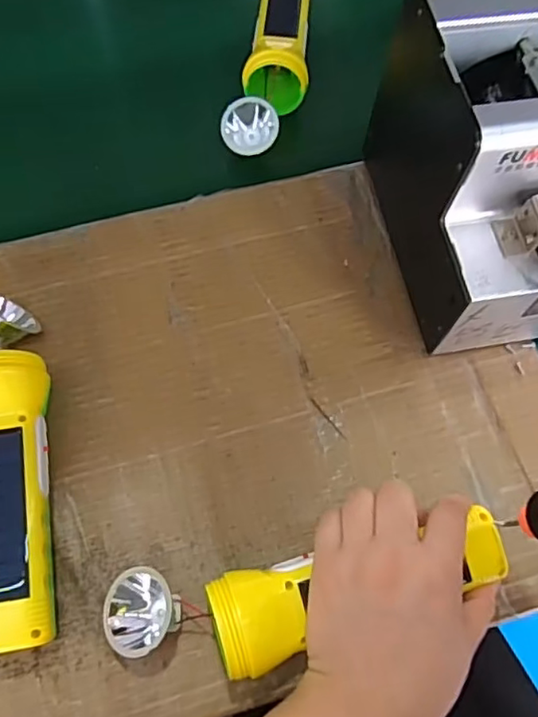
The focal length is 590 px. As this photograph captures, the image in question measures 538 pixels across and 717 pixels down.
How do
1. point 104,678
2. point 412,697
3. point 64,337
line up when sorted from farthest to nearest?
point 64,337 → point 104,678 → point 412,697

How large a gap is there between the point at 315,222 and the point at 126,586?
287 millimetres

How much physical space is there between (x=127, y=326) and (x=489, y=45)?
0.282m

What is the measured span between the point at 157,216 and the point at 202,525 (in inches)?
9.21

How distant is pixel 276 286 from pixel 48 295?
0.533 ft

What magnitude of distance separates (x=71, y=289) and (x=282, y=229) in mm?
162

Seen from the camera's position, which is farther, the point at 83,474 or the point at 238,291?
the point at 238,291

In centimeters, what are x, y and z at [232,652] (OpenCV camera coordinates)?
(-1.8, 14.3, 28.8)

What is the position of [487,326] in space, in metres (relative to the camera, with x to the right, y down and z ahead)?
(0.139, -0.020, 0.383)

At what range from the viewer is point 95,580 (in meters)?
0.341

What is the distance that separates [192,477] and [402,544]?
0.452ft

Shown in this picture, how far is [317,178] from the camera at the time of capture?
0.468 m

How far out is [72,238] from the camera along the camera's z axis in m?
0.435

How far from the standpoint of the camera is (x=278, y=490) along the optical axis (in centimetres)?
37.1

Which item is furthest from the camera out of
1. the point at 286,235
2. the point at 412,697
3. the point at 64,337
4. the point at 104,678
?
the point at 286,235

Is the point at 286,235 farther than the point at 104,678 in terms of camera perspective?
Yes

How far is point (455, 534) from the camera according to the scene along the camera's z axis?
307mm

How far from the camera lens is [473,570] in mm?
328

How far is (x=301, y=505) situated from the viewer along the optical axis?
14.50 inches

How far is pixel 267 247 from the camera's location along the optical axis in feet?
1.453

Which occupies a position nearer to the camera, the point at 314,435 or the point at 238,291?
the point at 314,435

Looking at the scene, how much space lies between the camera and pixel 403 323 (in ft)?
1.384

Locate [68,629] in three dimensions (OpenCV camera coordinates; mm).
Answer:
(-114, 154, 331)
